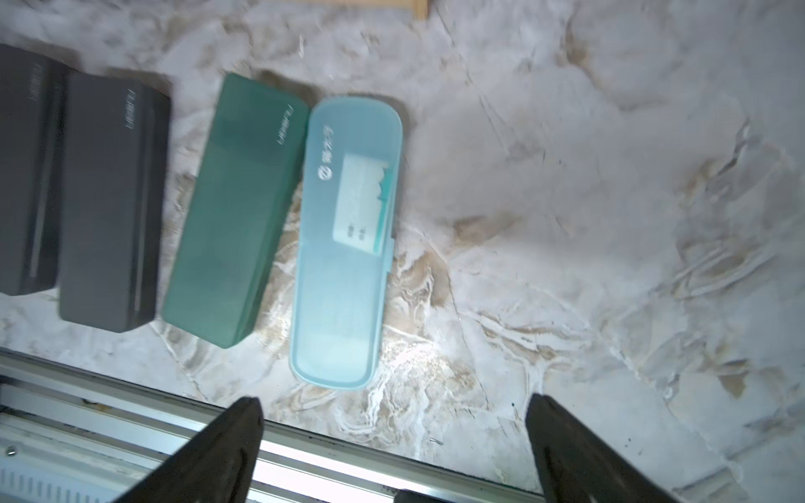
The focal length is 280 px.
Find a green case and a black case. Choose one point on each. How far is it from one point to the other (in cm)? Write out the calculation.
Green case: pixel (247, 180), depth: about 21.8 cm
Black case: pixel (118, 114), depth: about 22.4 cm
Gap in the image plane: about 11.7 cm
Depth gap = 22.4 - 21.8 = 0.6 cm
Straight-line distance = sqrt(gap in the image plane^2 + depth gap^2) = sqrt(11.7^2 + 0.6^2) = 11.7 cm
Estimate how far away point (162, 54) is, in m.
0.245
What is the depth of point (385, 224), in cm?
21.8
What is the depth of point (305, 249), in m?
0.225
